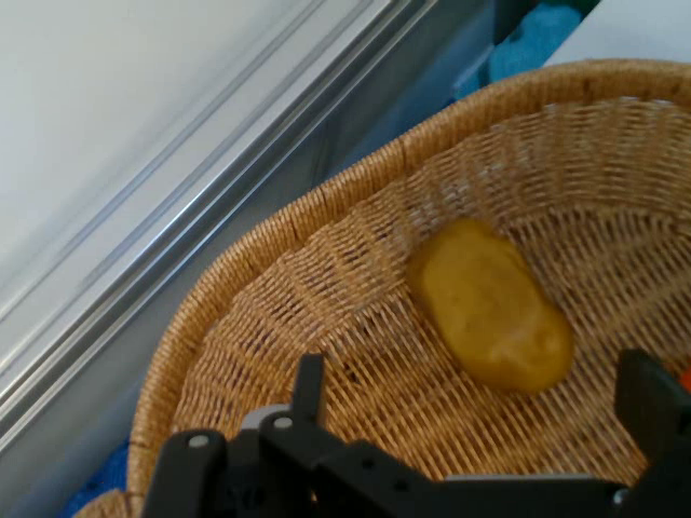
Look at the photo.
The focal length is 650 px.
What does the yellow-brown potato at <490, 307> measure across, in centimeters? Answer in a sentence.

The estimated width of the yellow-brown potato at <490, 307> is 5.3 cm.

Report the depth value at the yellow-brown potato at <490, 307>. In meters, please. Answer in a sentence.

The range from the camera to the yellow-brown potato at <490, 307> is 0.312 m.

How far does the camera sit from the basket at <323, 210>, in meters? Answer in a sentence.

The z-distance from the camera to the basket at <323, 210> is 0.318 m.

